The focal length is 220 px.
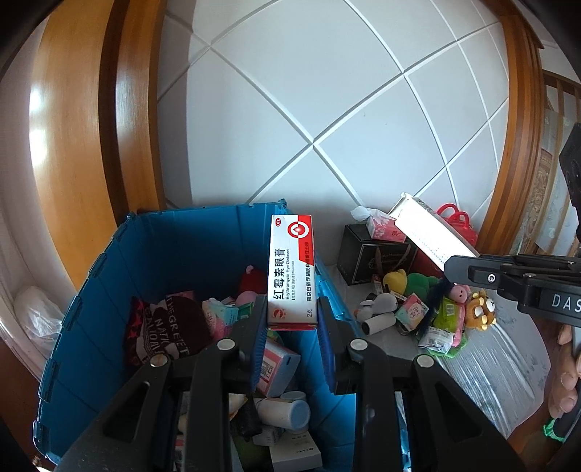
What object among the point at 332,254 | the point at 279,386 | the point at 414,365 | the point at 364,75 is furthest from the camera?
the point at 332,254

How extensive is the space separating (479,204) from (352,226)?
860 millimetres

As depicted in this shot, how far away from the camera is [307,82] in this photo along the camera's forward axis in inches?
19.42

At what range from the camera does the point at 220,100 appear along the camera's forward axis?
476 millimetres

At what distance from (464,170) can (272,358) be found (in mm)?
1066

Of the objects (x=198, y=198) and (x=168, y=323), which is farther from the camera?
(x=198, y=198)

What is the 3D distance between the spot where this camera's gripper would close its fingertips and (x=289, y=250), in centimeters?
3.2

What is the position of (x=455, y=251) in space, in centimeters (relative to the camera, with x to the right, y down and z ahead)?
(11.9, 0.4, 12.8)

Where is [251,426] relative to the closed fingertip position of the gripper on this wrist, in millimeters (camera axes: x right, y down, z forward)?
(-57, 236, 119)

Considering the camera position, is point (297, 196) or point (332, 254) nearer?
point (297, 196)

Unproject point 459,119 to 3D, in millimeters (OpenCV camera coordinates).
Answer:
(698, -520, 606)

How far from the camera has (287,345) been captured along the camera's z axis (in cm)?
44.8

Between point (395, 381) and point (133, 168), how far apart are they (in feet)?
1.960

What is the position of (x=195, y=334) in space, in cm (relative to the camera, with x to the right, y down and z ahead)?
(-17.5, 16.6, 36.7)

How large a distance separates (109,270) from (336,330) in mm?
427

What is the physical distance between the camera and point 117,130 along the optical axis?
14.02 inches

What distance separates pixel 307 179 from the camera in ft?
2.150

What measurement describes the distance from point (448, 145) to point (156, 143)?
101.3 cm

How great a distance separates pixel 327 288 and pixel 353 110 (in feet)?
1.810

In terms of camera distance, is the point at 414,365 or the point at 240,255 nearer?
the point at 414,365

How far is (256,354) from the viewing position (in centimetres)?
8.1

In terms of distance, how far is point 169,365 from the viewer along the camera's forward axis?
2.52 inches

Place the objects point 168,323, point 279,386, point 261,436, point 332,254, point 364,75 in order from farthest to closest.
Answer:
1. point 332,254
2. point 364,75
3. point 168,323
4. point 279,386
5. point 261,436

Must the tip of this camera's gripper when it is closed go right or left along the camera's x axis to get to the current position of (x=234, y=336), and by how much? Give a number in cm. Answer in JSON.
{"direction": "left", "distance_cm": 2.4}

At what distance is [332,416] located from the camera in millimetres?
241

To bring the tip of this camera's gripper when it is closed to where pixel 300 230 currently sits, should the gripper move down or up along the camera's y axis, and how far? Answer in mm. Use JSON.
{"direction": "up", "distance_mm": 45}

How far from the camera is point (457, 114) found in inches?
23.32
